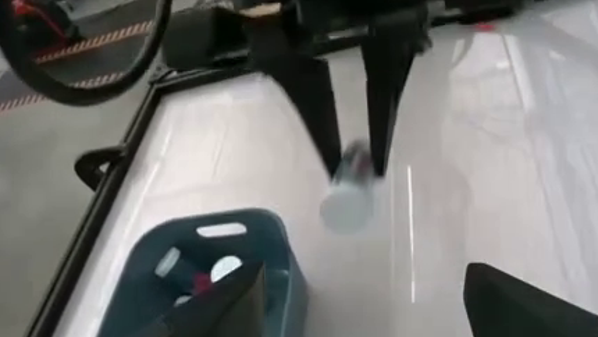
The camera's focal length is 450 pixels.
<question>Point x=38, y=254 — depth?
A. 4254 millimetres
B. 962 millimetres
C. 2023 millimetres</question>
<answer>C.</answer>
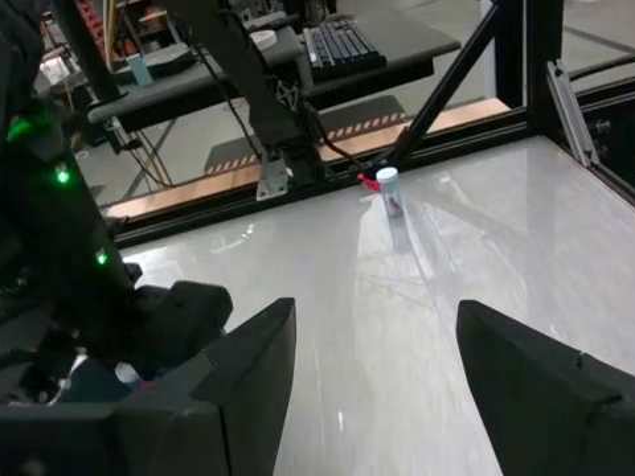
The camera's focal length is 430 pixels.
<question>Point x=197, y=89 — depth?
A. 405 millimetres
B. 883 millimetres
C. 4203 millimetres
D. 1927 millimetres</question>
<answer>B.</answer>
